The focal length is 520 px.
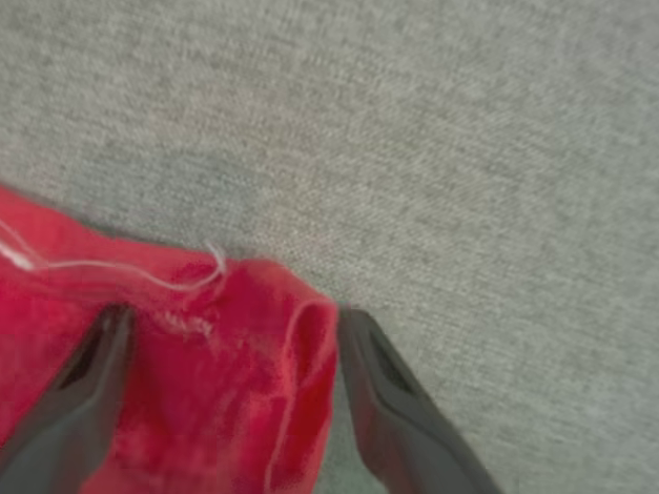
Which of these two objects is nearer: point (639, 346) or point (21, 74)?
point (21, 74)

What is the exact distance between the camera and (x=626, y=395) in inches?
4.51

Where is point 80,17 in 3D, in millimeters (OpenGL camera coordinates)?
(-43, 40, -84)

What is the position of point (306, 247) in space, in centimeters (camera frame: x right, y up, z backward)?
(-0.4, 0.0, -9.6)

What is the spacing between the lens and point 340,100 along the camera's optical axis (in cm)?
9.7

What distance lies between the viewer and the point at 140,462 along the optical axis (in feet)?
0.298

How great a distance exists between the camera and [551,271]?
10.9cm

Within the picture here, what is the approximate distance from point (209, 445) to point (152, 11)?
3.10 inches

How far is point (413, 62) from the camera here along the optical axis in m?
0.100

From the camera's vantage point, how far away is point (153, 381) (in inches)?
3.55

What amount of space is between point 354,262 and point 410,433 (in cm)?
3.3

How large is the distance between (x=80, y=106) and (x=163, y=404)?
5.6 centimetres

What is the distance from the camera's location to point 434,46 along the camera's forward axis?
0.101 m

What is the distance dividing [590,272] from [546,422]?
0.099 ft

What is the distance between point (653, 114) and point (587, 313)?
4.0 centimetres

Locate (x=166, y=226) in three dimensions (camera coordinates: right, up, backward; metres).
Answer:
(-0.029, 0.004, -0.090)

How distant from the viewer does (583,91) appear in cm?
10.9

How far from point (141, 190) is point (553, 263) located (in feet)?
0.258

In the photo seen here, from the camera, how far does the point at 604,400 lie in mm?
114
